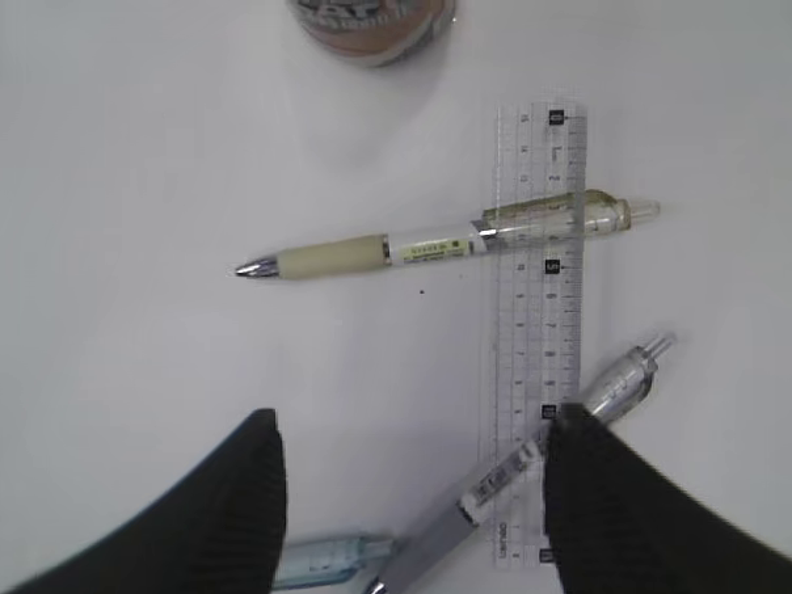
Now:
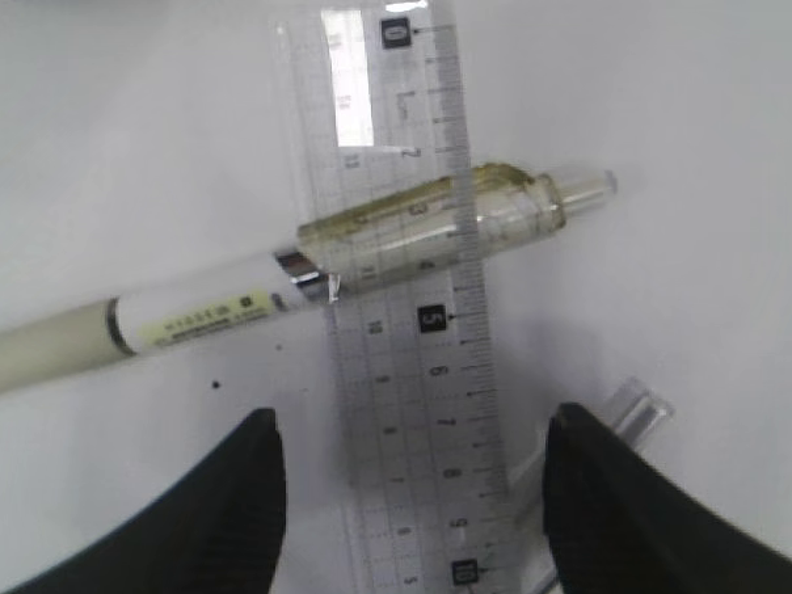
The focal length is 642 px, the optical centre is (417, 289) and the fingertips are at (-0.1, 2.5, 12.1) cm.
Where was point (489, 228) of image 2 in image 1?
[589, 223]
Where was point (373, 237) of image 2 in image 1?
[527, 219]
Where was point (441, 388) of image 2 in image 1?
[551, 306]
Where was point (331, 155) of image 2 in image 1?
[512, 174]
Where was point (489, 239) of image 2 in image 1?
[588, 229]
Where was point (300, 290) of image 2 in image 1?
[484, 241]
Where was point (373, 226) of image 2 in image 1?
[528, 213]
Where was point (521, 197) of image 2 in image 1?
[609, 209]
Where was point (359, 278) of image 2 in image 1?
[516, 240]
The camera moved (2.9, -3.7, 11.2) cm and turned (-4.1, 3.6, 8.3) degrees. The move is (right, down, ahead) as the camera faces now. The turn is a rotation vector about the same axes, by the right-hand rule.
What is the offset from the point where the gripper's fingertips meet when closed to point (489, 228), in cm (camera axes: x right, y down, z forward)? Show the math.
Match in image 1: (589, 223)
Lens distortion: small
With the camera's turn undone = (589, 223) rotated by (4.1, -3.6, -8.3) degrees = (534, 156)
Parallax in y = 156 - 228 = -72 px
Pixels from centre = 156 - 289 = -133 px
Depth = (focal length × move down - pixels from centre × move ahead) / parallax = (642 × (-3.7) - (-133) × 11.2) / (-72) = (-2375.4 - (-1489.6)) / (-72) = -885.8 / (-72) = 12.3 cm
Right of the camera = (x - centre x) × depth / focal length = (489 - 417) × 12.3 / 642 = 1.4 cm
Down from the camera = (y - centre y) × depth / focal length = (228 - 289) × 12.3 / 642 = -1.2 cm
From the fingertips = (right, down, depth) - fingertips = (1.4, -1.2, 12.3) - (-0.1, 2.5, 12.1) = (1.5, -3.7, 0.2) cm
Would the fingertips close on that exact spot? no
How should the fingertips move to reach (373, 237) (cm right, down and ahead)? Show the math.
Match in image 1: (527, 219)
Lens distortion: small
With the camera's turn undone = (527, 219) rotated by (4.1, -3.6, -8.3) degrees = (472, 161)
Parallax in x = 472 - 373 = 99 px
Pixels from centre = 472 - 417 = 55 px
Depth = (focal length × move right - pixels from centre × move ahead) / parallax = (642 × 2.9 - 55 × 11.2) / 99 = (1861.8 - 616) / 99 = 1245.8 / 99 = 12.6 cm
Right of the camera = (x - centre x) × depth / focal length = (373 - 417) × 12.6 / 642 = -0.9 cm
Down from the camera = (y - centre y) × depth / focal length = (237 - 289) × 12.6 / 642 = -1.0 cm
From the fingertips = (right, down, depth) - fingertips = (-0.9, -1.0, 12.6) - (-0.1, 2.5, 12.1) = (-0.8, -3.5, 0.5) cm
Would the fingertips close on that exact spot? no
